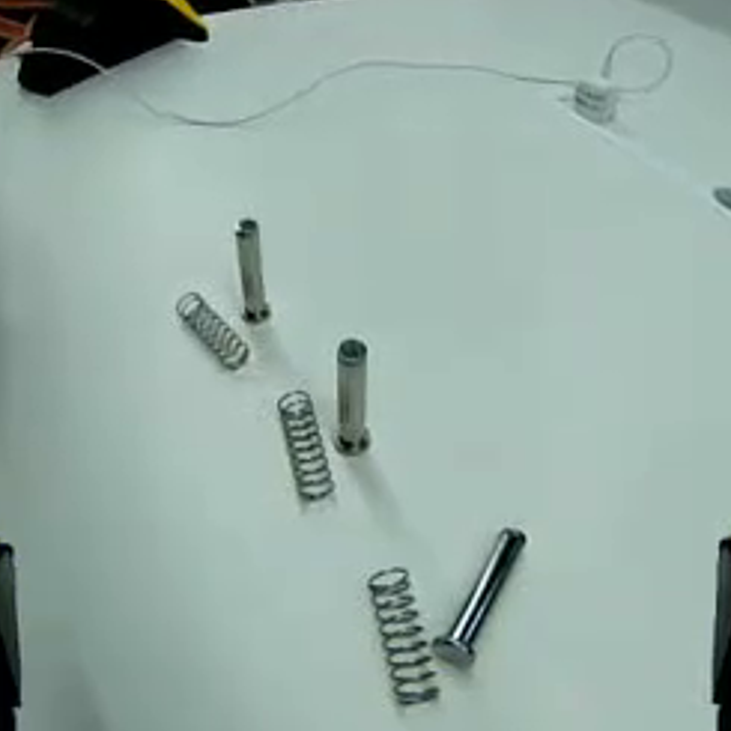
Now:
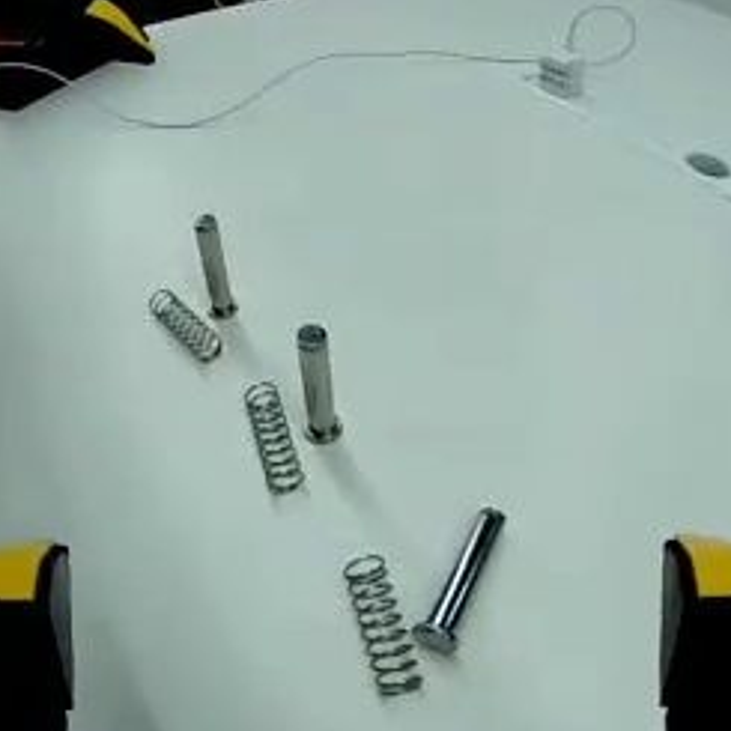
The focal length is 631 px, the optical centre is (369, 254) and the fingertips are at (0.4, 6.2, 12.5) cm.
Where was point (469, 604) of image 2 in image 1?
[488, 620]
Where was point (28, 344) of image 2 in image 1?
[55, 337]
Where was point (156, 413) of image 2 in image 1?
[180, 415]
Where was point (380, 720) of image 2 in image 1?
[397, 729]
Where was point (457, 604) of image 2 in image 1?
[477, 619]
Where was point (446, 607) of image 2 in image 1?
[465, 621]
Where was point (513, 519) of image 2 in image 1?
[532, 539]
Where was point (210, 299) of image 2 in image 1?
[244, 303]
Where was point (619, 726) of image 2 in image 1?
out of view
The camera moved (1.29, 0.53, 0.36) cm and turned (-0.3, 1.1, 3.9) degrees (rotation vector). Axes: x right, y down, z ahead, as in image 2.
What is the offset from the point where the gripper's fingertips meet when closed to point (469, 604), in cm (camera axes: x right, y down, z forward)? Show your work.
In image 1: (488, 620)
Lens distortion: too large to triangulate
Estimated depth ≈ 20.0 cm
Right of the camera ≈ 3.6 cm
Down from the camera ≈ 12.6 cm
From the fingertips = (right, down, depth) - fingertips = (3.6, 12.6, 20.0) - (0.4, 6.2, 12.5) = (3.2, 6.4, 7.5) cm
Is that point where the fingertips would close? no
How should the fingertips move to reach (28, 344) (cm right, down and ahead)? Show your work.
In image 1: (55, 337)
Lens distortion: too large to triangulate
Estimated depth ≈ 31.1 cm
Right of the camera ≈ -18.9 cm
Down from the camera ≈ 5.0 cm
From the fingertips = (right, down, depth) - fingertips = (-18.9, 5.0, 31.1) - (0.4, 6.2, 12.5) = (-19.3, -1.2, 18.6) cm
Is that point where the fingertips would close? no
